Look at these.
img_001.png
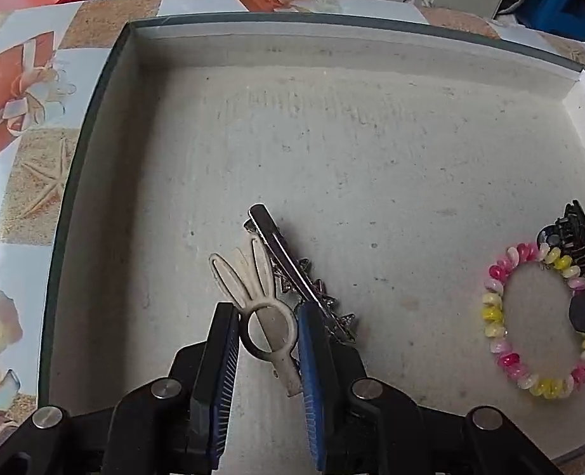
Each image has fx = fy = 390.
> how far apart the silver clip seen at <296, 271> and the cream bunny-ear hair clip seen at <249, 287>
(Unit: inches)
0.7 inches
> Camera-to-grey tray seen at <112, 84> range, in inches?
6.1 inches
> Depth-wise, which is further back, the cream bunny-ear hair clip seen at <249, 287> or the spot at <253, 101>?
the spot at <253, 101>
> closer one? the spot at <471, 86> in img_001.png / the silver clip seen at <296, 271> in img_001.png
the silver clip seen at <296, 271> in img_001.png
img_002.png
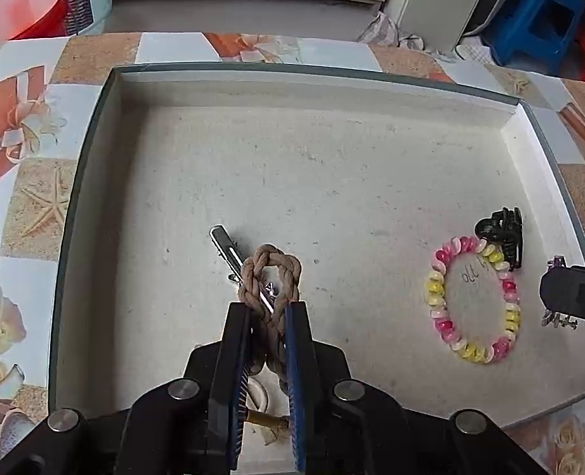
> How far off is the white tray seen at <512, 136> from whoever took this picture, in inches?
10.4 inches
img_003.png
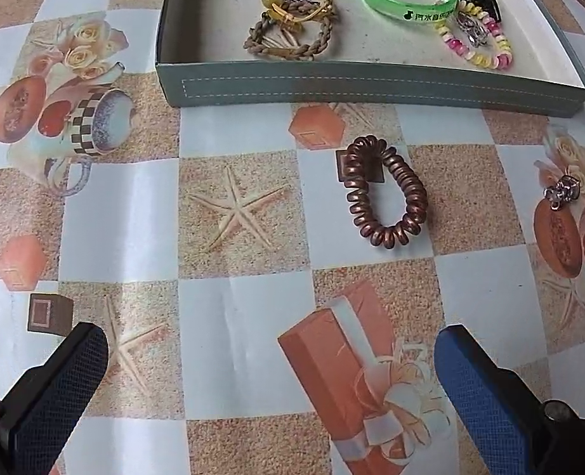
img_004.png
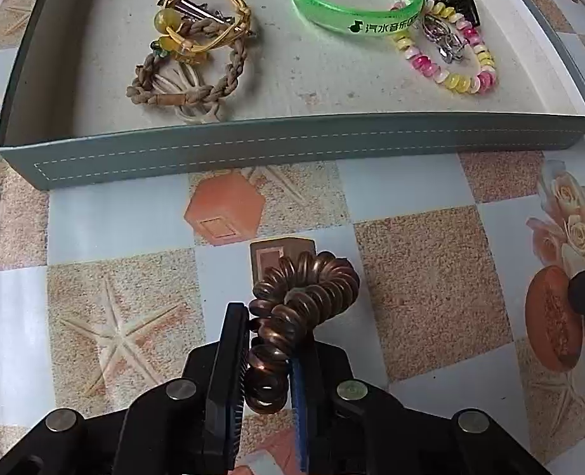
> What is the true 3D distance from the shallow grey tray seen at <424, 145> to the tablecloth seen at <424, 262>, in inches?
2.0 inches
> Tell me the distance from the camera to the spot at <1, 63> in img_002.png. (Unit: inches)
8.8 inches
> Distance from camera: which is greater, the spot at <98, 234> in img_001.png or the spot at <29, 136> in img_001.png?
the spot at <29, 136> in img_001.png
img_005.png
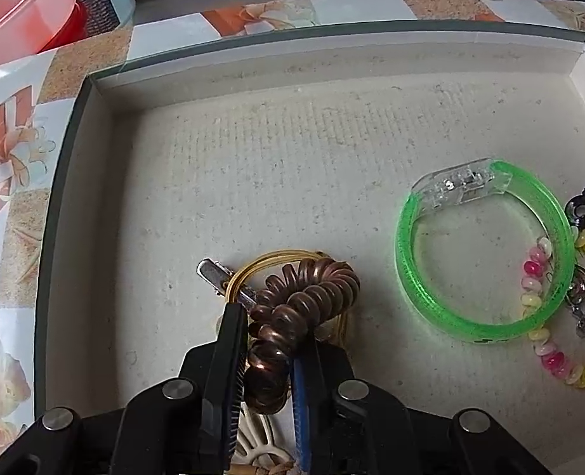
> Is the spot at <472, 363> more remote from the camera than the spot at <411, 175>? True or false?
false
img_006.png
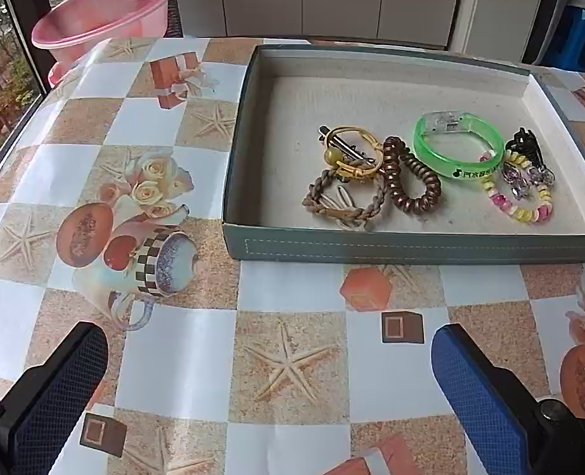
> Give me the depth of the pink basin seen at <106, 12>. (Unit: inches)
35.9 inches
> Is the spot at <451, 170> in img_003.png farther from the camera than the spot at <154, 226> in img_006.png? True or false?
false
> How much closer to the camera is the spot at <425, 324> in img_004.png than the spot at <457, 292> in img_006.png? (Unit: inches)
3.2 inches
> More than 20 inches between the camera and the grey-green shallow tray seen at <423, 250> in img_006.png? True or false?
false
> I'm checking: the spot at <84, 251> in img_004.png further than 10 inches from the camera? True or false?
false
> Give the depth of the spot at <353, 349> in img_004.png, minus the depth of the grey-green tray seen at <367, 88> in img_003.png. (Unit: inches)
-2.5 inches
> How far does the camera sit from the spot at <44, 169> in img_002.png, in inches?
7.8 inches
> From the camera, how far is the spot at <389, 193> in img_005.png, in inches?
6.5 inches
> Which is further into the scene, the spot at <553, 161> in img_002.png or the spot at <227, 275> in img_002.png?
the spot at <553, 161> in img_002.png
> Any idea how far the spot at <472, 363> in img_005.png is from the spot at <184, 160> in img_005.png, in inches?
6.1 inches
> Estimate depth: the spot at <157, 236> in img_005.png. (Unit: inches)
6.5 inches
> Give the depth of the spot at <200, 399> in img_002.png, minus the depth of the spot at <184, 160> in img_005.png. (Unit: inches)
-4.1 inches
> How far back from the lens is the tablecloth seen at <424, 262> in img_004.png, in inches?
6.2 inches
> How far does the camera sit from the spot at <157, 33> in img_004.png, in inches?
6.9 inches
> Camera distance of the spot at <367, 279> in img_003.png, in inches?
7.4 inches
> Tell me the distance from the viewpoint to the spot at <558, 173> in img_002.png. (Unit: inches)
8.9 inches
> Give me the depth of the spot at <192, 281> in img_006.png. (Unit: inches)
9.2 inches
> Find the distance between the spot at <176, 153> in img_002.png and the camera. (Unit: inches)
8.6 inches
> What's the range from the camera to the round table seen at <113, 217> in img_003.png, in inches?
7.3 inches
